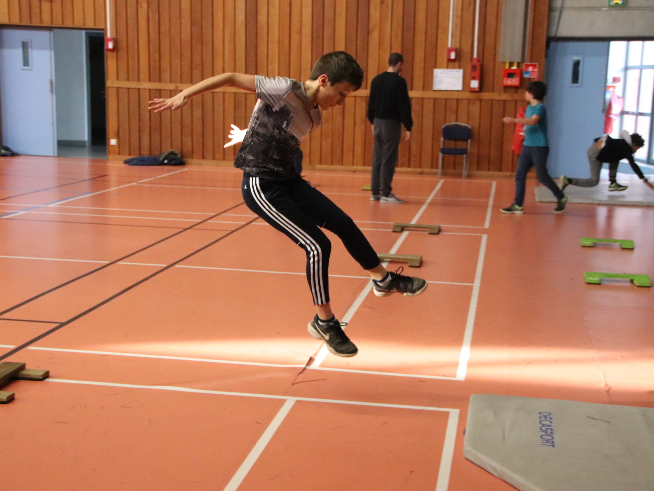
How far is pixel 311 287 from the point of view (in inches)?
131

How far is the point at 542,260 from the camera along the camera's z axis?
6.05 metres

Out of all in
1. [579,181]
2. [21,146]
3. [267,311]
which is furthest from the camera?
[21,146]

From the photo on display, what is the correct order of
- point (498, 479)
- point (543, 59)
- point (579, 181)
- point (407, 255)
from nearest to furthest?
point (498, 479)
point (407, 255)
point (579, 181)
point (543, 59)

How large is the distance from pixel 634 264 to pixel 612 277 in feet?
2.75

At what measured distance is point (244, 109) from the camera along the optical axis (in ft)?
43.7

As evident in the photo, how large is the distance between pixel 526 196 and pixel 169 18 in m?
7.31

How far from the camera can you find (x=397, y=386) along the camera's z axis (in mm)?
3327

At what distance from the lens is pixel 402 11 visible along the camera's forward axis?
1248 centimetres

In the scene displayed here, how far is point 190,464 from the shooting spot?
8.30 feet

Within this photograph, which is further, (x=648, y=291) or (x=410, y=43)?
(x=410, y=43)

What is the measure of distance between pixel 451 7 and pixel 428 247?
7219 mm

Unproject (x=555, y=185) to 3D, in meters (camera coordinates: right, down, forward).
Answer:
(2.69, -0.70, 8.45)

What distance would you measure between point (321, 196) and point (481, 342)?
1.28 metres

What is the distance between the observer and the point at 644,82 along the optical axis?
15.2 meters

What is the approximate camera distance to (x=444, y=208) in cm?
900

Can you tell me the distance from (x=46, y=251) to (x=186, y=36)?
8.14 m

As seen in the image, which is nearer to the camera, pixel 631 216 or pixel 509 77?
pixel 631 216

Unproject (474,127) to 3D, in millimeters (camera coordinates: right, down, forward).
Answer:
(2606, -2077, 12630)

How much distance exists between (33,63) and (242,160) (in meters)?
12.4

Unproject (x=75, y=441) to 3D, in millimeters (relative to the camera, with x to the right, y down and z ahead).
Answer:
(-943, 733, 2686)

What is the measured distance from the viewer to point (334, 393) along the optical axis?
321cm

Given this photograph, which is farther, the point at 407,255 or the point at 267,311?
the point at 407,255
